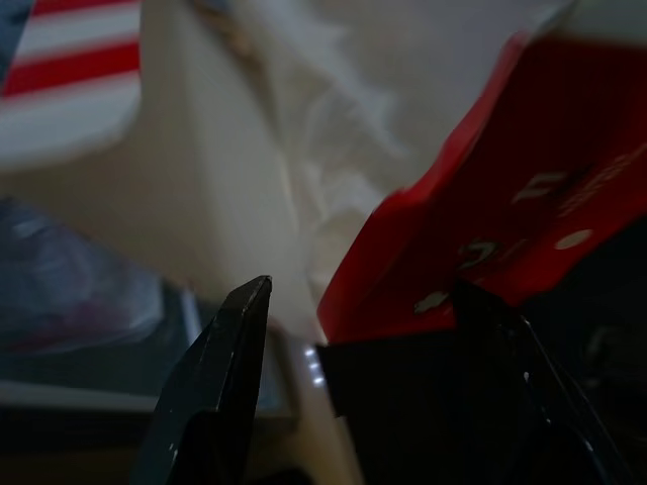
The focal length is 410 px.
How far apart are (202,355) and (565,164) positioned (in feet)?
0.252

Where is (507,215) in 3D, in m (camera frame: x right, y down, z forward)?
(0.040, -0.005, 0.089)

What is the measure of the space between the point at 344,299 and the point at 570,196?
0.197ft

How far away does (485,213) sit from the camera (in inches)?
3.35

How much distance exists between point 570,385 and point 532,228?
4.2 centimetres

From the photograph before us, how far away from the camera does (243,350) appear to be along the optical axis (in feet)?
0.251

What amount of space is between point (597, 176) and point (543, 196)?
0.011 m

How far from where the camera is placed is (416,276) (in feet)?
0.335

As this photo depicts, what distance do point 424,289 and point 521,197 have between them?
3.6 cm

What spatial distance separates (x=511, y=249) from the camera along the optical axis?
0.339 ft

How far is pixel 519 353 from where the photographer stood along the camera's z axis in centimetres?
7.4

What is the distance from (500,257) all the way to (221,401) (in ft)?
0.251

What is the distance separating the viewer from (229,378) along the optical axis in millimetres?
70

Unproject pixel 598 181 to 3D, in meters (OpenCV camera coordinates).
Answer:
(0.058, -0.012, 0.085)

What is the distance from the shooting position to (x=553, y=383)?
6.8cm

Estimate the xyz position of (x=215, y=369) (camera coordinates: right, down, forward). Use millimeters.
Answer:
(-20, 23, 71)

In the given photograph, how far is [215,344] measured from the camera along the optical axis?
76mm

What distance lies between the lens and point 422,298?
0.112m
